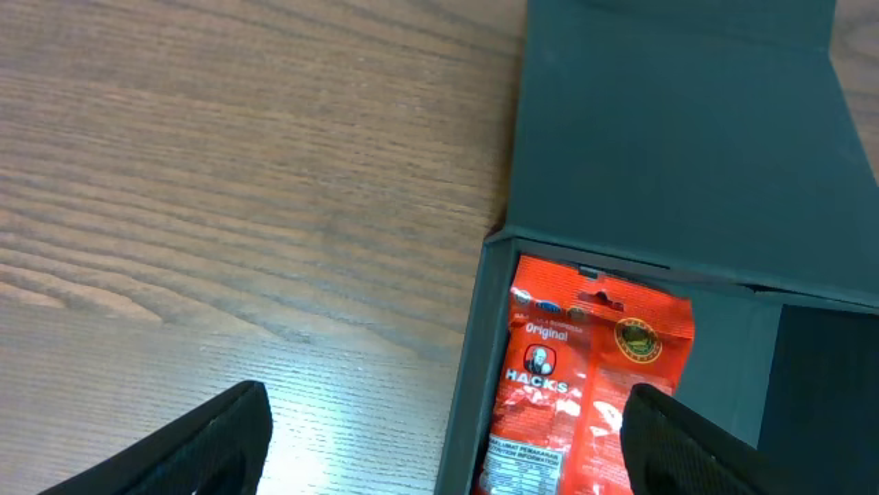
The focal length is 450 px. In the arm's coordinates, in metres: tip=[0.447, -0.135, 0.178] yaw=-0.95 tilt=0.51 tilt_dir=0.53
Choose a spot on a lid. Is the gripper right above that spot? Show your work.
Lid: pixel (691, 167)
Going straight down, the gripper lands at: (425, 317)
Gap right in the image ≈ 0.139 m
Gap up in the image ≈ 0.085 m
Image right, in the arm's axes = (cos(yaw), sin(yaw)) = (cos(-0.95), sin(-0.95)) = (0.582, -0.813)
Image up, in the arm's axes = (-sin(yaw), cos(yaw)) = (0.813, 0.582)
Move = gap right · image right + gap up · image up = 0.139 · (0.582, -0.813) + 0.085 · (0.813, 0.582) = (0.150, -0.064) m
Goal = tip + move = (0.447, -0.135) + (0.150, -0.064) = (0.597, -0.199) m
Length of the move = √(0.150² + (-0.064)²) = 0.163 m
Lined up (within 0.02 m)? 0.163 ≥ 0.02, so no
